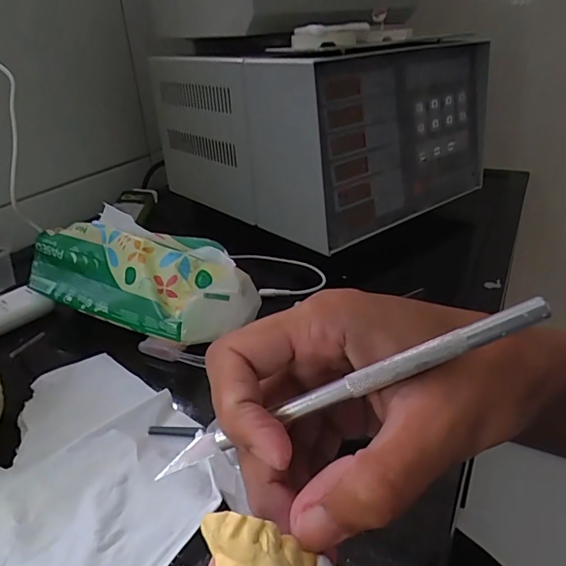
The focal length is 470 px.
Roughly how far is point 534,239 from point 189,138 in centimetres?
72.5

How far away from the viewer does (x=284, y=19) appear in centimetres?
51.8

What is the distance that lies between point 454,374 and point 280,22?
494 mm

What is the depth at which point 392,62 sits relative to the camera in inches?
20.20

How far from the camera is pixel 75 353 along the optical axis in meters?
0.471

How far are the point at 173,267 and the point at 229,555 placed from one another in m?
0.282

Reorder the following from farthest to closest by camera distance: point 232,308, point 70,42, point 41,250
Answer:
point 70,42 → point 41,250 → point 232,308

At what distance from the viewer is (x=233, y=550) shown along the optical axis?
0.413 ft

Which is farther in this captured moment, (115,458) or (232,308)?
(232,308)

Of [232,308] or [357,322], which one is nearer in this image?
[357,322]

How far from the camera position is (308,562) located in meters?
0.134

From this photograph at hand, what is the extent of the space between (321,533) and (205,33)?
60.0 centimetres

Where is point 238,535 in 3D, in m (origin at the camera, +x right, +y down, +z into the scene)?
(-0.012, 0.069, 0.128)

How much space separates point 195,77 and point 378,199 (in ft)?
0.952

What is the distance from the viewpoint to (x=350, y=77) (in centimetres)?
48.8

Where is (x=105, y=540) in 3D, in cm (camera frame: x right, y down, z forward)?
(-9.0, 13.1, 23.8)

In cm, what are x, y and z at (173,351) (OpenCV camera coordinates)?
(-8.7, 5.5, 37.4)

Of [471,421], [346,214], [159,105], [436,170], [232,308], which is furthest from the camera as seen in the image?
[159,105]

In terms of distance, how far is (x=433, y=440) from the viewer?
0.140 metres

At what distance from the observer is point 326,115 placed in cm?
48.3

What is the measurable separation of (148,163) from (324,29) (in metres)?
0.521

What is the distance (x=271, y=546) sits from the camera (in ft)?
0.419

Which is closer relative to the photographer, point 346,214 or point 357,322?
point 357,322
